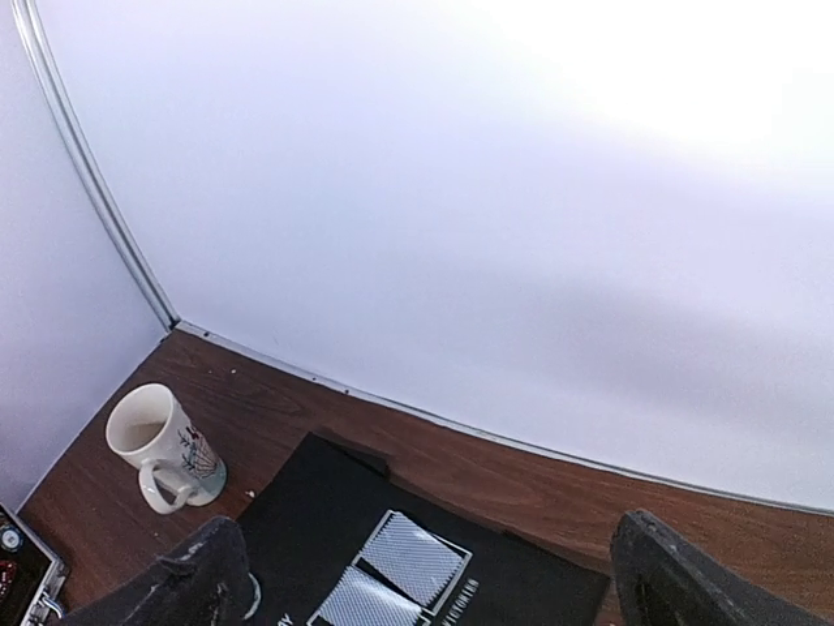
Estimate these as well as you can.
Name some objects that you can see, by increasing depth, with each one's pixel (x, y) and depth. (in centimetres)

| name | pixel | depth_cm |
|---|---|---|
| black box | [331, 540] | 40.2 |
| white mug | [147, 428] | 42.8 |

